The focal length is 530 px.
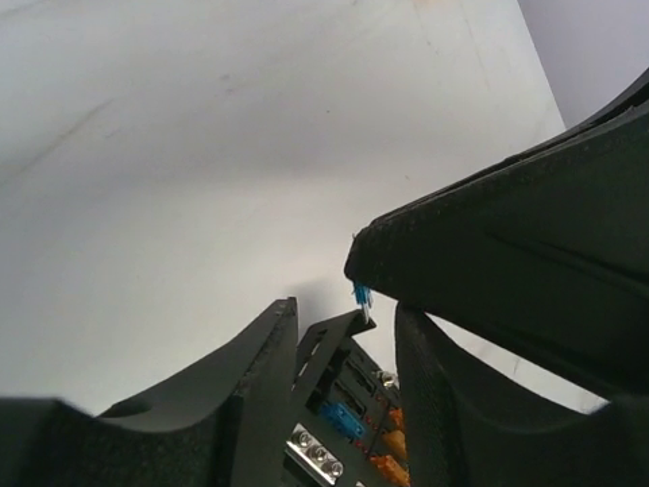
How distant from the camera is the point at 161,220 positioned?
0.761 ft

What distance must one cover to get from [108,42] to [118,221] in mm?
86

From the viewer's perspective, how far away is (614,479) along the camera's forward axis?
0.03 meters

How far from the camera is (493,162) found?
46.2 cm

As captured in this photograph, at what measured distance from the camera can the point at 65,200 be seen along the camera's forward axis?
0.682ft

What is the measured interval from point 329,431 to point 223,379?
14.8cm

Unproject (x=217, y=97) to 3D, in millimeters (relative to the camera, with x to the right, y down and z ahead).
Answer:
(-55, -75, 273)

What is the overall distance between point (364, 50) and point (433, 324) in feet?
0.99

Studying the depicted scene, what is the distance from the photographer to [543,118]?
0.58 meters

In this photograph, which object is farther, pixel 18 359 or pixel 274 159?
pixel 274 159

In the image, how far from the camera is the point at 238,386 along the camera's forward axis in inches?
3.41

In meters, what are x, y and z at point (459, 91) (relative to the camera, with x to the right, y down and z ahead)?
(0.119, -0.135, 0.461)

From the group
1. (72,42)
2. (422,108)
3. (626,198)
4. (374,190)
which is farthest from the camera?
(422,108)

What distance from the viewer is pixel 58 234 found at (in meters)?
0.20

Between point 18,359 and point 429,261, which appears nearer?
point 429,261

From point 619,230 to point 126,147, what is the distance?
19.6cm

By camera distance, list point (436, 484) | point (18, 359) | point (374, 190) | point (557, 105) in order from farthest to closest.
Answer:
point (557, 105) > point (374, 190) > point (18, 359) > point (436, 484)

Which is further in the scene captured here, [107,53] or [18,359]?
[107,53]

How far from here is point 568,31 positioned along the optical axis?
664 millimetres

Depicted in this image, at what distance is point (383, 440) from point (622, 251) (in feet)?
0.54

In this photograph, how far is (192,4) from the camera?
0.924 feet

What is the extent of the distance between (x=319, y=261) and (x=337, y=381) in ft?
0.24

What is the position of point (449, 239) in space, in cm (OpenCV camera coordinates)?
(3.0, -0.1, 12.4)
